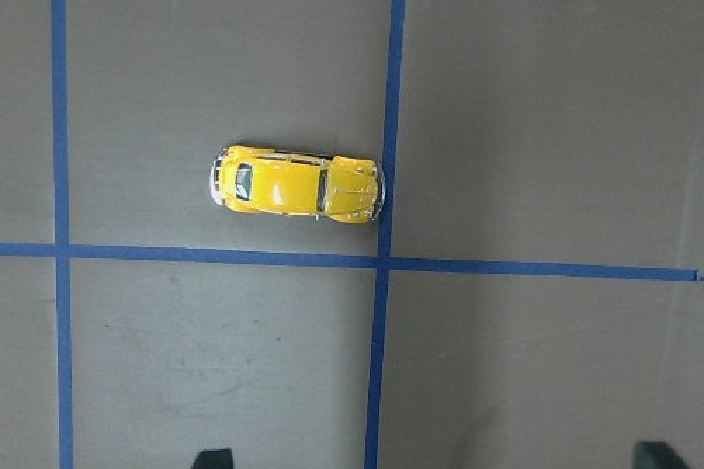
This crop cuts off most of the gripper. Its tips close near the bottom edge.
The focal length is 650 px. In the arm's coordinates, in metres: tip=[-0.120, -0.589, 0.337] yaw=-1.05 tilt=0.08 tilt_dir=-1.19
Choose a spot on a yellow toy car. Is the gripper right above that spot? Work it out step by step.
Yellow toy car: at (252, 180)
Spot straight below the gripper: (363, 247)
Offset right in the picture: about -0.078 m
Offset up in the picture: about 0.056 m
Picture right, in the arm's axes = (cos(yaw), sin(yaw)) = (cos(-1.05), sin(-1.05)) = (0.498, -0.867)
Picture up, in the arm's axes = (-sin(yaw), cos(yaw)) = (0.867, 0.498)
Move = offset right * picture right + offset up * picture up = -0.078 * (0.498, -0.867) + 0.056 * (0.867, 0.498) = (0.010, 0.096) m
New position = tip + move = (-0.120, -0.589) + (0.010, 0.096) = (-0.110, -0.493) m
Length of the move = sqrt(0.010^2 + 0.096^2) = 0.097 m
Lined up (within 0.02 m)? 0.097 >= 0.02, so no
